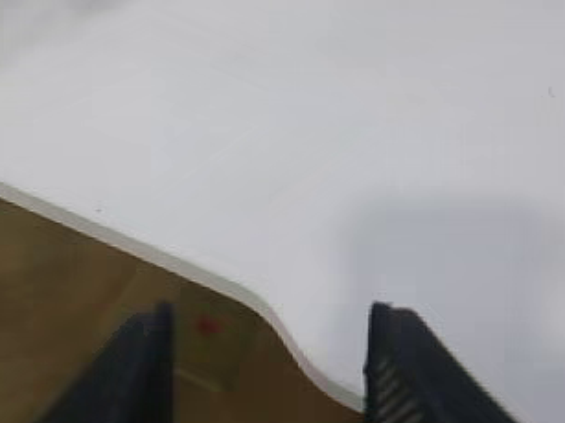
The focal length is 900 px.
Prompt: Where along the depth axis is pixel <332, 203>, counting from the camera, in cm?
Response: Estimated at 43.9 cm.

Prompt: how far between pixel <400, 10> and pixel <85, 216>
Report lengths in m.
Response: Somewhere around 0.216 m.

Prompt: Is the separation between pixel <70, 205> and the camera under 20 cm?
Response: Nope.

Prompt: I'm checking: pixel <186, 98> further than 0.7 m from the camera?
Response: Nope.

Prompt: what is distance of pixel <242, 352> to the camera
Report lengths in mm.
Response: About 1271 mm.

